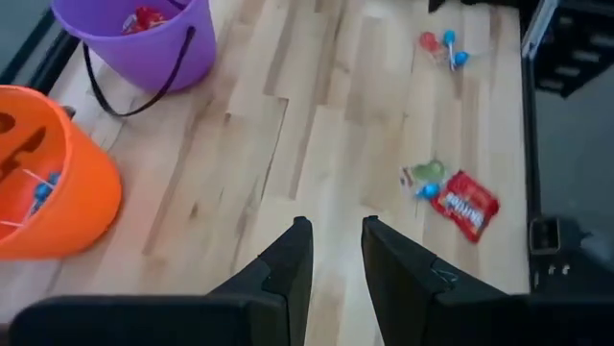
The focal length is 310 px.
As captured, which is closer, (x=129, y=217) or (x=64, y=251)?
(x=64, y=251)

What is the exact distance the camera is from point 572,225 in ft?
1.20

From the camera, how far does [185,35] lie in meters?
0.38

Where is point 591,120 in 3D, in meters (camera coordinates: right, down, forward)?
(0.454, -0.089, 0.495)

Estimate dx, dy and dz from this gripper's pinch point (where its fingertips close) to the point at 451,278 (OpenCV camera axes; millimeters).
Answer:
(19, 2, -46)

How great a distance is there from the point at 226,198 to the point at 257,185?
4.4cm

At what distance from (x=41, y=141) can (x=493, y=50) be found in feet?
2.27

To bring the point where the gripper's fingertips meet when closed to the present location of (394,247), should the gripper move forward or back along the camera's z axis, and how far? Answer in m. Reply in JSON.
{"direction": "back", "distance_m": 0.030}

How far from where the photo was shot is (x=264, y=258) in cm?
7.4

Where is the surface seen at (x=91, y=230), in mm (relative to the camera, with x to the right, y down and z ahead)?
(-254, 63, 358)

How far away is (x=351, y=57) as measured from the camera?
0.51m

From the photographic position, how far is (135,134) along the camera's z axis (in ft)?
1.48

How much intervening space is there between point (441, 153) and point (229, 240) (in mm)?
323

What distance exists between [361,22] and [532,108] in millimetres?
311

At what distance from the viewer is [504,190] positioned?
0.44 metres

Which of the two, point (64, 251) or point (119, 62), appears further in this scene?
point (119, 62)

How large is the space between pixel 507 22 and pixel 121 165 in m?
0.68

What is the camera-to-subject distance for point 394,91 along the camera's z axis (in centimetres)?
48.8

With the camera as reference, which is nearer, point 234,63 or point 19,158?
point 19,158

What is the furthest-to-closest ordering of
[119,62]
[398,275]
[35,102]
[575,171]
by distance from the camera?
[575,171]
[119,62]
[35,102]
[398,275]

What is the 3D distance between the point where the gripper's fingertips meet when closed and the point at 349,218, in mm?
312

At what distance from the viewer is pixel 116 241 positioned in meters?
0.40

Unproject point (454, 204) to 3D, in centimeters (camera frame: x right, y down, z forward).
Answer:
(19.5, 3.8, 41.7)

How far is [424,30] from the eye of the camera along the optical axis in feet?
1.75

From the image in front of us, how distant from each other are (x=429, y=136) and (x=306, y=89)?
0.655 ft

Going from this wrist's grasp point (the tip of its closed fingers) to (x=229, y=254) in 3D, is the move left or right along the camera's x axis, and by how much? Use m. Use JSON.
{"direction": "left", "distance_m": 0.112}

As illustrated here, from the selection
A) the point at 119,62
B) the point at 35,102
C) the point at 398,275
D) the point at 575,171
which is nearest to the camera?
the point at 398,275
